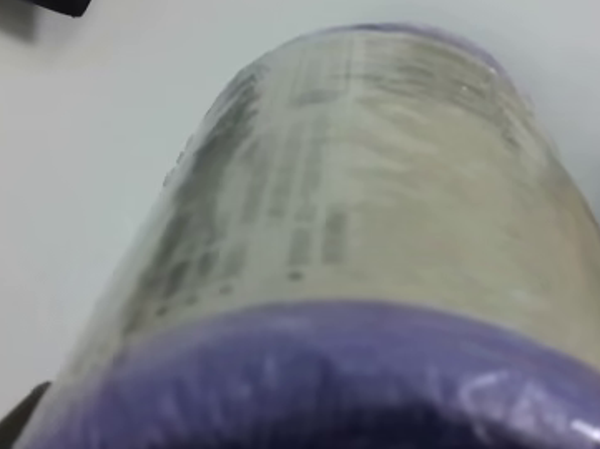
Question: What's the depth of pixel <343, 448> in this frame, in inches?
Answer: 2.6 inches, roughly.

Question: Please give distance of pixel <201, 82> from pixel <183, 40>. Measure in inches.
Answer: Around 0.7 inches.

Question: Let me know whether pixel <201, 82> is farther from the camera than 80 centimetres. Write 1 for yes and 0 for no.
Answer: 0

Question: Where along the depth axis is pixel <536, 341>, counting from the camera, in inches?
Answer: About 2.6 inches.

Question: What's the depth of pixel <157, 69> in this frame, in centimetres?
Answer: It's roughly 41.4 centimetres from the lens.

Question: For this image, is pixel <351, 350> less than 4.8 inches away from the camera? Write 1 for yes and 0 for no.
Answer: 1

